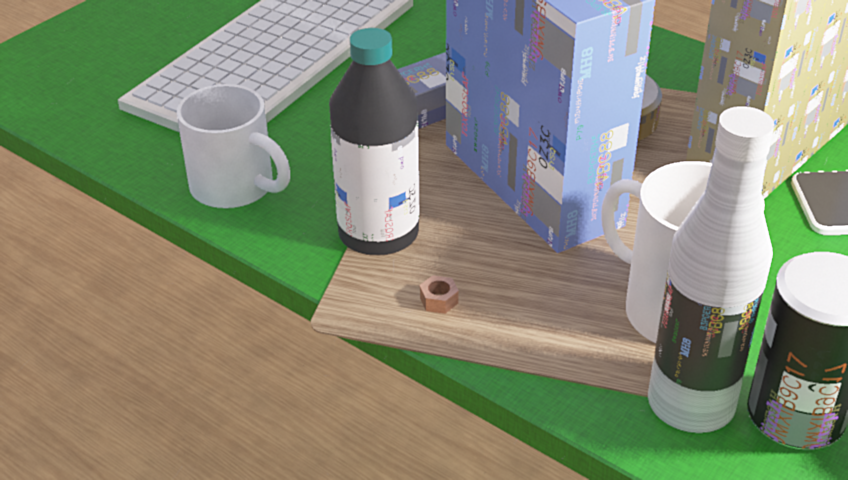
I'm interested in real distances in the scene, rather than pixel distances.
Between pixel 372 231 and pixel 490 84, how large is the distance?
0.150m

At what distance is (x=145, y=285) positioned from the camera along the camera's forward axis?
7.048 feet

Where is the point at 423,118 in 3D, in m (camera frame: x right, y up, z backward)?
(0.000, 0.109, -1.079)

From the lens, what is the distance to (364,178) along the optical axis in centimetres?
90.3

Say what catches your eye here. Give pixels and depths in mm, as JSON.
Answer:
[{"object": "keyboard", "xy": [264, 54], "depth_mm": 1154}, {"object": "nut", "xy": [439, 288], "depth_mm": 913}]

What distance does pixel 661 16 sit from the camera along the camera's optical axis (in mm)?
2858

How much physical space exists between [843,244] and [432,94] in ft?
1.208

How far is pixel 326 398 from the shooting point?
6.357 feet

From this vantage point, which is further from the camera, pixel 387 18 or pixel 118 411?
pixel 118 411

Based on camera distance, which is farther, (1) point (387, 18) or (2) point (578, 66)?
(1) point (387, 18)

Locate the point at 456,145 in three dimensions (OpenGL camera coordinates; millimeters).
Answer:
(28, 82, -1045)

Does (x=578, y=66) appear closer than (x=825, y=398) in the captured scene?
No

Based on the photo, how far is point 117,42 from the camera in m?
1.207

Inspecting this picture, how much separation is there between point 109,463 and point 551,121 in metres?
1.188

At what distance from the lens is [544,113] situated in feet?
2.939

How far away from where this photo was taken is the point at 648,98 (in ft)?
3.462

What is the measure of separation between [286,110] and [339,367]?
93.8 cm

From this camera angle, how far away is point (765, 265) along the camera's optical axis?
28.66 inches
